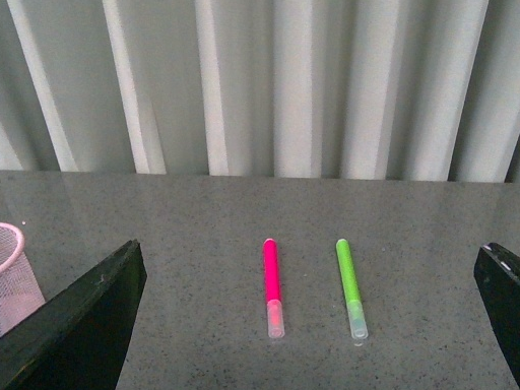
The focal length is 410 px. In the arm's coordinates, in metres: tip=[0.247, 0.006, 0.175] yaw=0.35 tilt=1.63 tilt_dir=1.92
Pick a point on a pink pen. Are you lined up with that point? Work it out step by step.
Pink pen: at (271, 284)
Spot straight below the gripper: below the image
Offset right in the image: about -0.013 m
Offset up in the image: about 0.250 m
Image right, in the arm's axes = (cos(yaw), sin(yaw)) = (cos(0.35), sin(0.35)) = (0.939, 0.343)
Image up, in the arm's axes = (-sin(yaw), cos(yaw)) = (-0.343, 0.939)
Move = offset right * image right + offset up * image up = -0.013 * (0.939, 0.343) + 0.250 * (-0.343, 0.939) = (-0.098, 0.230) m
Target = tip + move = (0.247, 0.006) + (-0.098, 0.230) = (0.149, 0.236) m
Length of the move = sqrt((-0.098)^2 + 0.230^2) = 0.250 m
Lined up (within 0.02 m)? 0.250 >= 0.02, so no
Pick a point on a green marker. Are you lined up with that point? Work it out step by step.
Green marker: at (349, 286)
Spot straight below the gripper: below the image
Offset right in the image: about 0.070 m
Offset up in the image: about 0.247 m
Image right, in the arm's axes = (cos(yaw), sin(yaw)) = (cos(0.35), sin(0.35)) = (0.939, 0.343)
Image up, in the arm's axes = (-sin(yaw), cos(yaw)) = (-0.343, 0.939)
Move = offset right * image right + offset up * image up = 0.070 * (0.939, 0.343) + 0.247 * (-0.343, 0.939) = (-0.019, 0.256) m
Target = tip + move = (0.247, 0.006) + (-0.019, 0.256) = (0.228, 0.262) m
Length of the move = sqrt((-0.019)^2 + 0.256^2) = 0.257 m
Lined up (within 0.02 m)? 0.257 >= 0.02, so no
